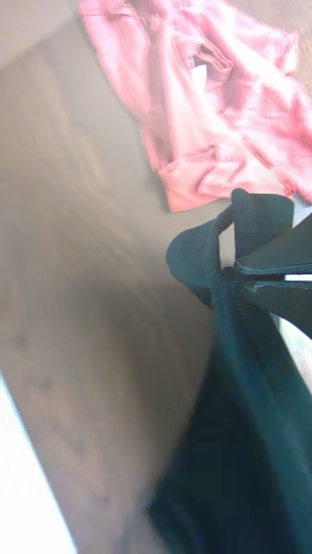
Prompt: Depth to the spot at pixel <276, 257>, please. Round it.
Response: The spot at pixel <276, 257> sits about 7cm away.

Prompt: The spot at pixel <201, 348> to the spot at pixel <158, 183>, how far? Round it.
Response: It comes to 28cm.

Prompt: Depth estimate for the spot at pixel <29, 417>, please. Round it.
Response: Approximately 53cm.

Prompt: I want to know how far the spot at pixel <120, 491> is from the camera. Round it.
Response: I'd say 51cm.

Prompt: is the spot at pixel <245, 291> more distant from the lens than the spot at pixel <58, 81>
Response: No

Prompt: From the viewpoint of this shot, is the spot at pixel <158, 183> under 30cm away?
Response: No

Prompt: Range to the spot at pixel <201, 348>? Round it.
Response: Roughly 46cm from the viewpoint.

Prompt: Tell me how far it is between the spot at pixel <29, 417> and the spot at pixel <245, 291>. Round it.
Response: It's about 58cm.

